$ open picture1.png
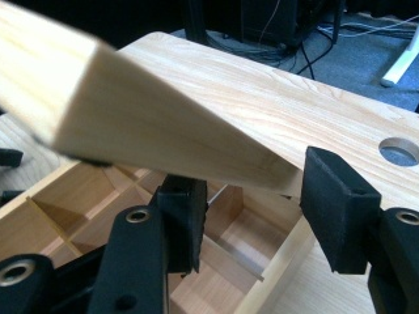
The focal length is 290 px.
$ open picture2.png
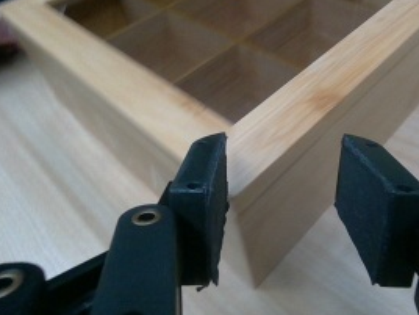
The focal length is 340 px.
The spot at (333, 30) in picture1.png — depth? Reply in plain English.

The distance between the lens and the spot at (333, 30) in picture1.png is 66.0 inches.

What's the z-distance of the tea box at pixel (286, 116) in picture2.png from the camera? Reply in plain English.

Relative to the camera, the tea box at pixel (286, 116) in picture2.png sits at a depth of 4.9 inches.

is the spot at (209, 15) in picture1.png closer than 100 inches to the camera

yes

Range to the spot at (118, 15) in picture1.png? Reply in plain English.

The distance from the camera to the spot at (118, 15) in picture1.png comes out to 45.1 inches.

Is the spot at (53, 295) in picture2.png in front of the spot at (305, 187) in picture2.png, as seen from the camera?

yes

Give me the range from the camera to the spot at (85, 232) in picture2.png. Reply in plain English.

The range from the camera to the spot at (85, 232) in picture2.png is 8.6 inches.

